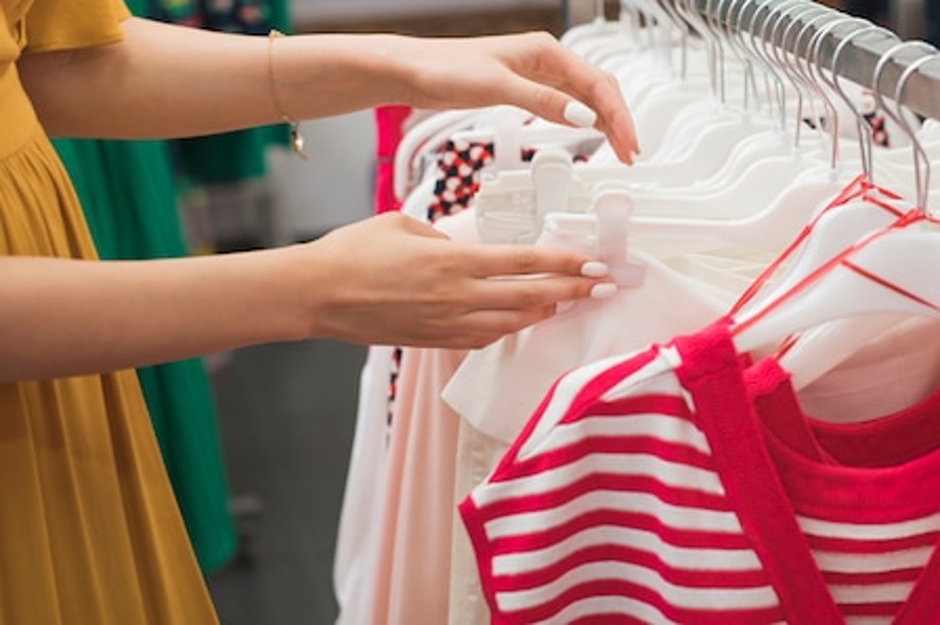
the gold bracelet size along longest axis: 0.08 m
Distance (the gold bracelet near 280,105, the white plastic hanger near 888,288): 0.48 m
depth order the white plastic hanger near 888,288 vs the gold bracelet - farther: the gold bracelet
